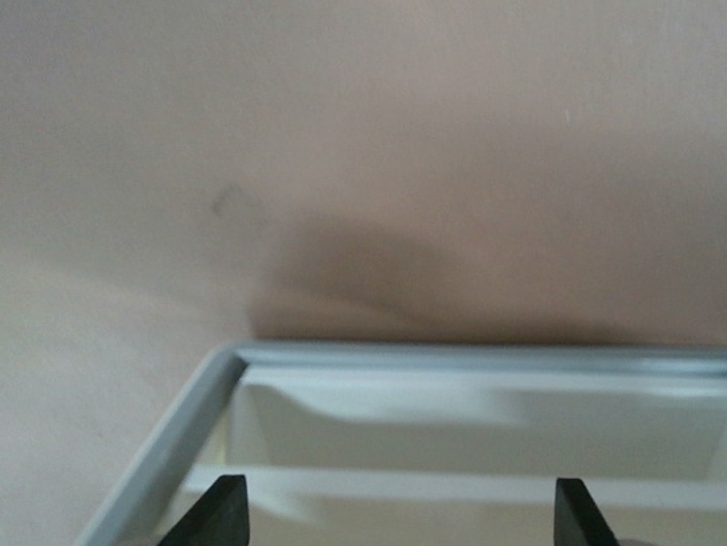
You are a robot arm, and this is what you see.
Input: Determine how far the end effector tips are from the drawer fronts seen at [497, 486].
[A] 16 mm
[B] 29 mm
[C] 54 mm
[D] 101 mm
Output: [C]
